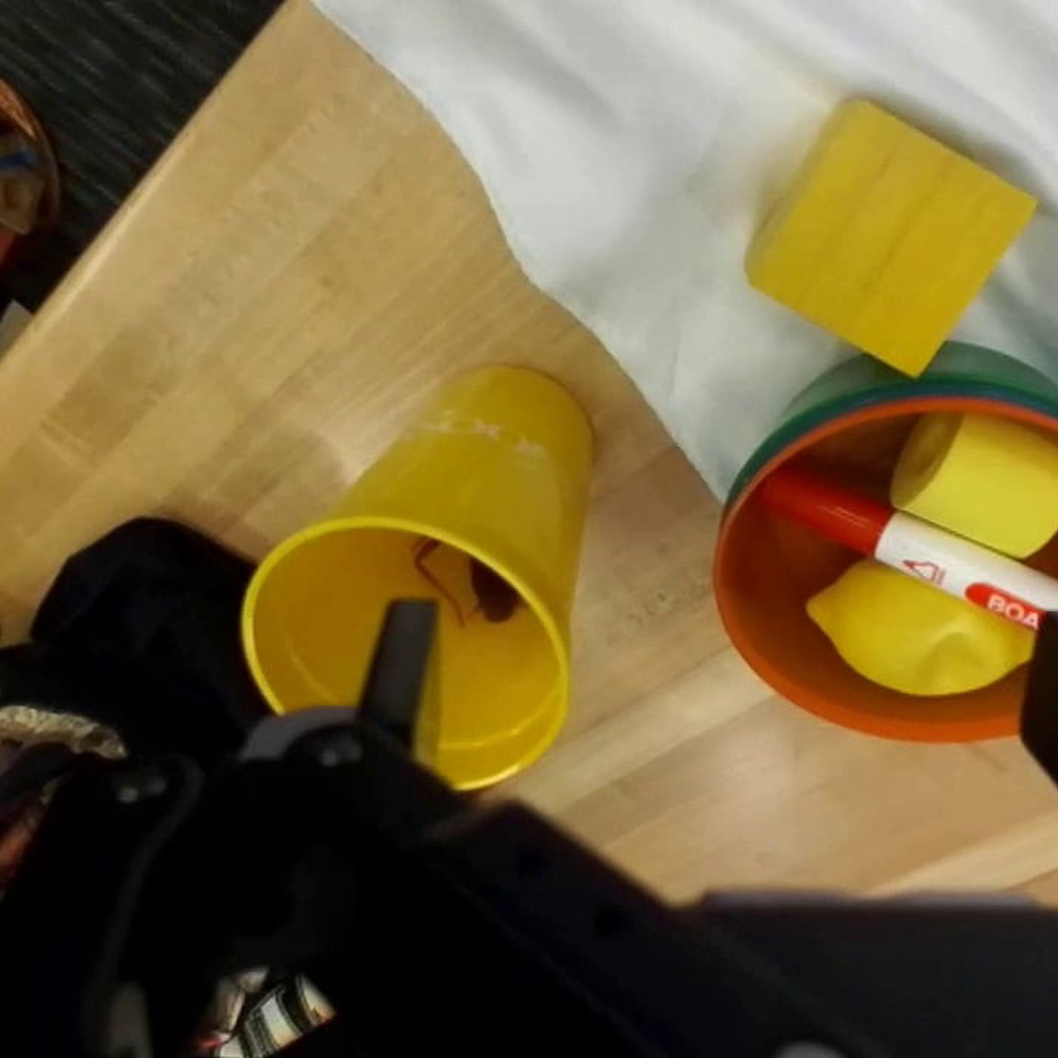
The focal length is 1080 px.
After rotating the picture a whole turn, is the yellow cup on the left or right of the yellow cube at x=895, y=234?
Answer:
Left
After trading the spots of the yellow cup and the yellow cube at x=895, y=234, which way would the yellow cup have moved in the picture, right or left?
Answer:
Right
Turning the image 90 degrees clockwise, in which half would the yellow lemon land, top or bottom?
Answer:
Bottom
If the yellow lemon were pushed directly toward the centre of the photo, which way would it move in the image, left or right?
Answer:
Left
